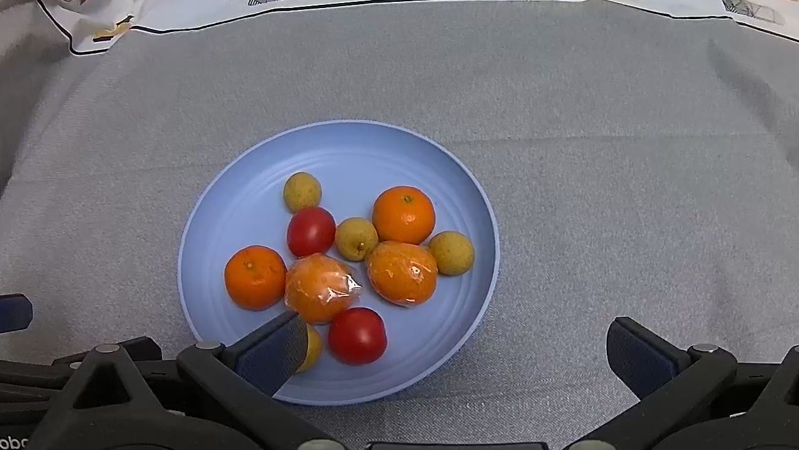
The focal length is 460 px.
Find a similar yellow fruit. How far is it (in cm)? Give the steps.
Position in the image: (453, 251)
Edges: (443, 231), (462, 274)
Span in the image = √((462 − 443)² + (274 − 231)²) = 47 px
Actual span ≈ 2.7 cm
Depth = focal length × actual span ÷ span in the image = 460 × 2.7 ÷ 47 = 26.4 cm
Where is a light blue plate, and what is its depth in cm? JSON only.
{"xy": [357, 159], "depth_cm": 31.9}
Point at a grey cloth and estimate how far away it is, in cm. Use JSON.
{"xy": [744, 190], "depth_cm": 33.0}
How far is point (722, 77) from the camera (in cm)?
40.8
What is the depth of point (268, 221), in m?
0.291
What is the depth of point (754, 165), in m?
0.347
